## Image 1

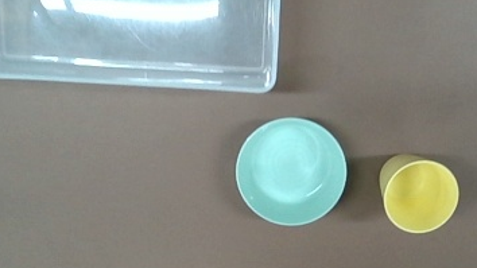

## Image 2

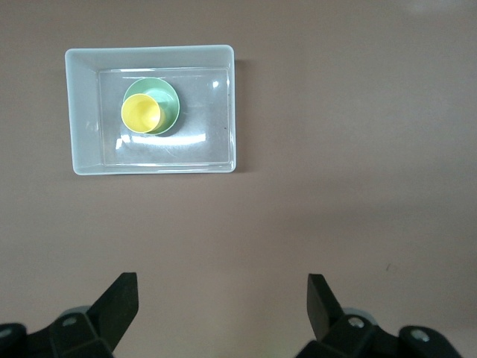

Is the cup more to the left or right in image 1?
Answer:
right
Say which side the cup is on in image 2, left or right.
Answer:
left
